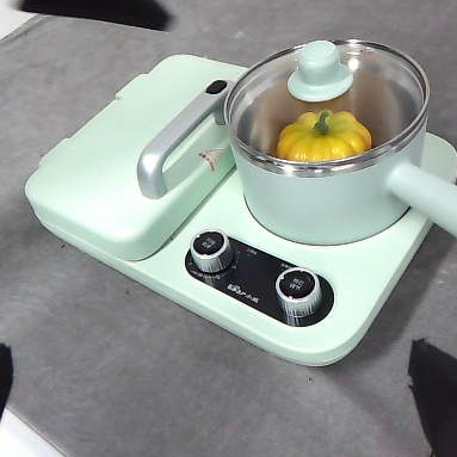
Is the gripper to the left of the yellow-orange pumpkin in the image? -> Yes
Along the approach direction, how far is the yellow-orange pumpkin past the fingertips? Write numbers in words. -> Three hundred forty-six millimetres
